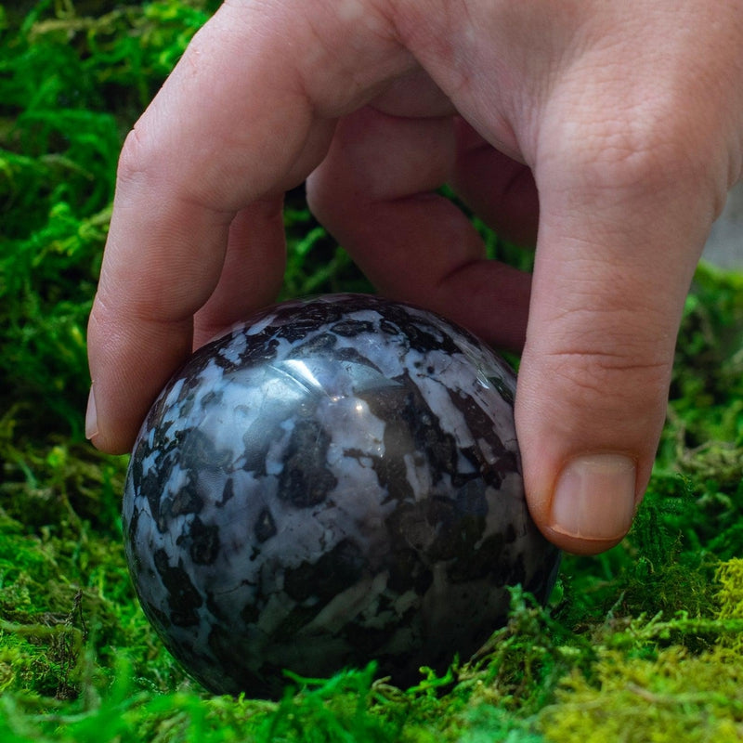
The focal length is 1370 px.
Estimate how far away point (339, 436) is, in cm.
20.8
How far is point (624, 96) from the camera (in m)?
0.203
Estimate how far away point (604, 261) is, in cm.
20.4
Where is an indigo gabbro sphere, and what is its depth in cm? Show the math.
Position in the image: (332, 499)
Opposite edges: (135, 580), (510, 421)
Apparent size = √((510 - 135)² + (580 - 421)²) = 407 px
Actual size ≈ 6.3 cm
Depth = focal length · actual size / apparent size = 1370 · 6.3 / 407 = 21.2 cm
